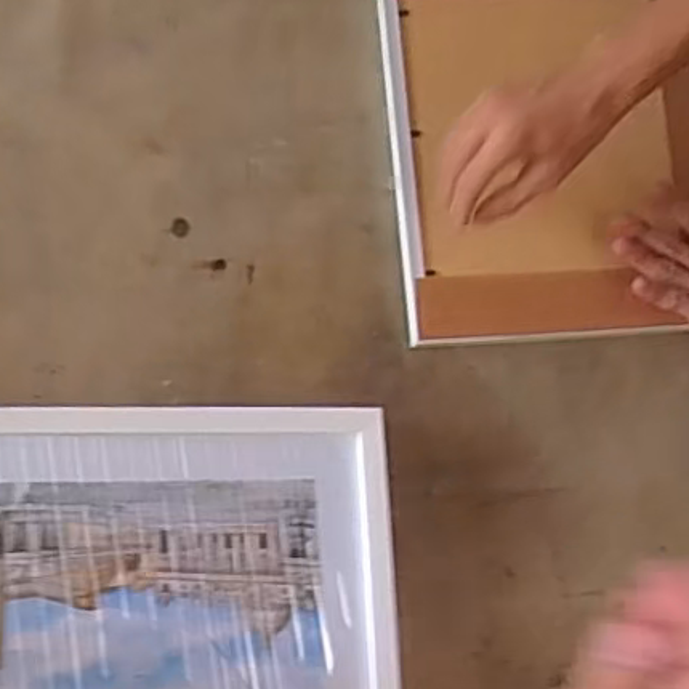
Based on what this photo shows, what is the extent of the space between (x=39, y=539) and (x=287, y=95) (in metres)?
0.388

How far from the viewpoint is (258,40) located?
75.0cm

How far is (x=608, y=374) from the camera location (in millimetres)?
741

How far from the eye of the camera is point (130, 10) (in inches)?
28.91

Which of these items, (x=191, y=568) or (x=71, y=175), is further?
(x=71, y=175)

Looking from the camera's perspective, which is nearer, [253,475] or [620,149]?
[253,475]

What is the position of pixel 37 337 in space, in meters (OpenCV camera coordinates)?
(-0.223, -0.005, 0.659)

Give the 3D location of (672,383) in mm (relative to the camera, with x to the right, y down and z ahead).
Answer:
(248, 35, 747)

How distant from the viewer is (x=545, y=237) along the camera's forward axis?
73.7 cm

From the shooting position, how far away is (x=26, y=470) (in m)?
0.592

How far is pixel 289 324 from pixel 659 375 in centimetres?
28.7

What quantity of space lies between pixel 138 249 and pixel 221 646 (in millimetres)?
300

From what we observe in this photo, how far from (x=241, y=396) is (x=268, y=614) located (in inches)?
6.47

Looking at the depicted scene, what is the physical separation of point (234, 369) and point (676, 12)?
1.186 ft

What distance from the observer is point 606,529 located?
27.94 inches

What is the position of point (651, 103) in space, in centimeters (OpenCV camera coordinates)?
(23.3, -18.0, 79.1)

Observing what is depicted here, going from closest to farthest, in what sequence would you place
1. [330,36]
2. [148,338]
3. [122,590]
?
[122,590], [148,338], [330,36]

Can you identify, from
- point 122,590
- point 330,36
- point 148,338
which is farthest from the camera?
point 330,36

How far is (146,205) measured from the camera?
70.6 centimetres

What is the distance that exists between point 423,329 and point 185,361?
182 mm

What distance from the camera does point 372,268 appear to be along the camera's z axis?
73.0 cm

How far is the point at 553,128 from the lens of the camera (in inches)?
25.34

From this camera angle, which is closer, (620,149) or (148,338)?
(148,338)
